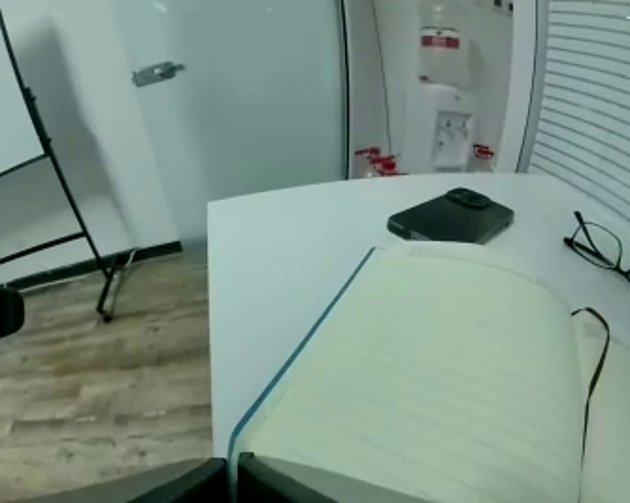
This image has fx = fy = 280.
- the spot at pixel x=257, y=247 observed depth: 0.24 metres
- the blue-edged cover at x=302, y=345 depth value: 0.15 metres
- camera depth of the spot at pixel x=353, y=198: 0.33 metres
